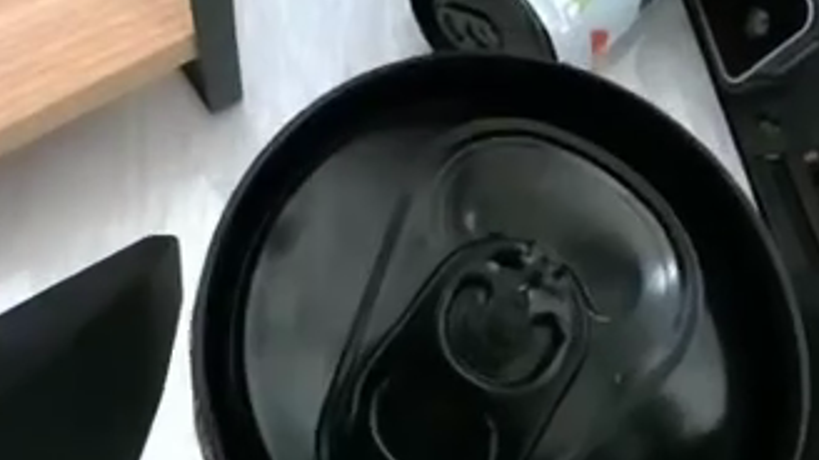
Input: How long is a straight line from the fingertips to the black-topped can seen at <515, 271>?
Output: 0.036 meters.
